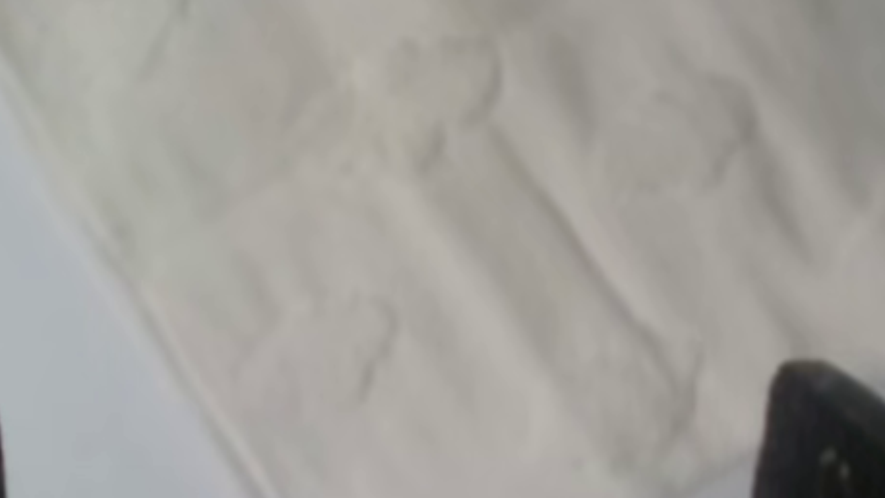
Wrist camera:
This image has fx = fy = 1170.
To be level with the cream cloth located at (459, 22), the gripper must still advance 6 in.
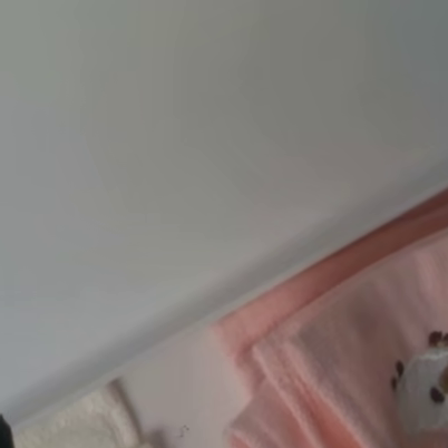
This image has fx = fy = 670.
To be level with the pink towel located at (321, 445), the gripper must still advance 3 in.
